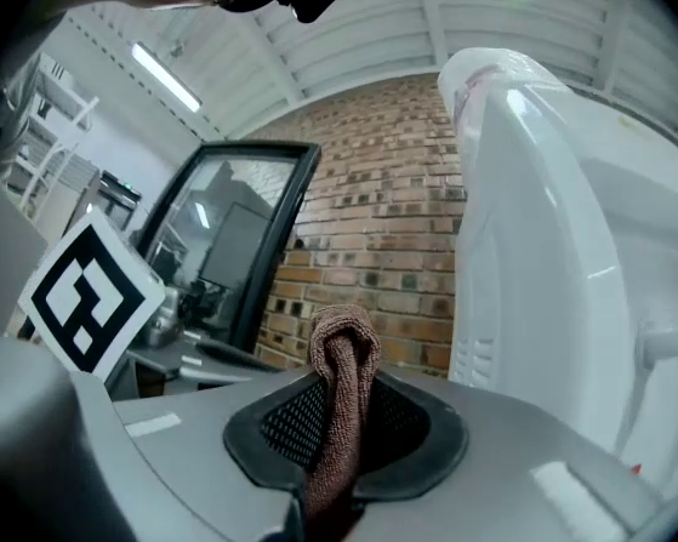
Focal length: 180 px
Q1. Determine whether the brown cloth near x=342, y=344 is positioned at a distance of less than 200 mm from the camera.
A1. yes

Q2. So is point x=442, y=235 further from the camera than 300 mm, would you say?
A2. yes

Q3. Give the depth of point x=422, y=215 relative to the camera.
A3. 525 mm

Q4. Find the distance between point x=268, y=237 and the camera.
A4. 308 mm

Q5. Give me the difference in range between point x=280, y=286 and point x=375, y=241, the first being farther.
A5. 89 mm

Q6. Would you say point x=266, y=357 lies more than 250 mm from where the camera is?
A6. yes

Q7. Distance from point x=288, y=359 to the brown cloth near x=342, y=344?
A7. 527 mm

